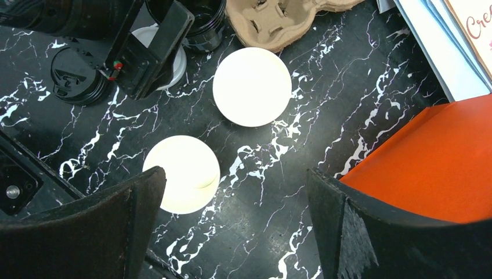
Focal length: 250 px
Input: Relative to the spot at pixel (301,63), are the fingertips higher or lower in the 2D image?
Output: In the 2D image, the fingertips appear lower than the spot at pixel (301,63).
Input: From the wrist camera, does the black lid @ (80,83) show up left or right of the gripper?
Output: Should be left.
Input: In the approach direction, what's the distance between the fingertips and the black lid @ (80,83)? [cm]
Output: About 21.4 cm, forward only.
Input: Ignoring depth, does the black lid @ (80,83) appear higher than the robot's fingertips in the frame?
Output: Yes.
